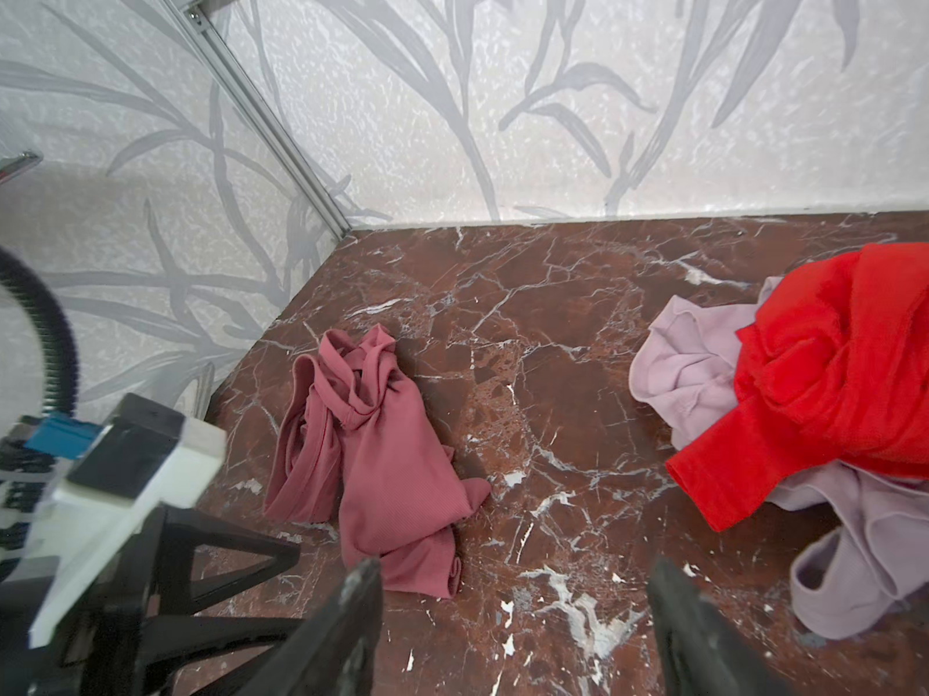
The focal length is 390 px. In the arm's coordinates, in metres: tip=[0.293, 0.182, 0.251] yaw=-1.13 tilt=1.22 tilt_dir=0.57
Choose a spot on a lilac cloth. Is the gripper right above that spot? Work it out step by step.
Lilac cloth: pixel (902, 542)
Where the gripper would land: (626, 670)
Error right in the picture ≈ 0.172 m
Error up in the picture ≈ 0.047 m
Picture right, in the arm's axes = (cos(yaw), sin(yaw)) = (cos(-1.13), sin(-1.13)) = (0.427, -0.904)
Picture up, in the arm's axes = (-sin(yaw), cos(yaw)) = (0.904, 0.427)
Move = error right × picture right + error up × picture up = 0.172 × (0.427, -0.904) + 0.047 × (0.904, 0.427) = (0.116, -0.135) m
Goal = tip + move = (0.293, 0.182) + (0.116, -0.135) = (0.409, 0.047) m
Length of the move = √(0.116² + (-0.135)²) = 0.178 m
Lined up (within 0.02 m)? 0.178 ≥ 0.02, so no
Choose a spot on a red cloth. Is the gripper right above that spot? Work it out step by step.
Red cloth: pixel (906, 363)
Where the gripper would land: (626, 670)
Error right in the picture ≈ 0.197 m
Error up in the picture ≈ 0.120 m
Picture right, in the arm's axes = (cos(yaw), sin(yaw)) = (cos(-1.13), sin(-1.13)) = (0.427, -0.904)
Picture up, in the arm's axes = (-sin(yaw), cos(yaw)) = (0.904, 0.427)
Move = error right × picture right + error up × picture up = 0.197 × (0.427, -0.904) + 0.120 × (0.904, 0.427) = (0.193, -0.127) m
Goal = tip + move = (0.293, 0.182) + (0.193, -0.127) = (0.486, 0.055) m
Length of the move = √(0.193² + (-0.127)²) = 0.231 m
Lined up (within 0.02 m)? 0.231 ≥ 0.02, so no
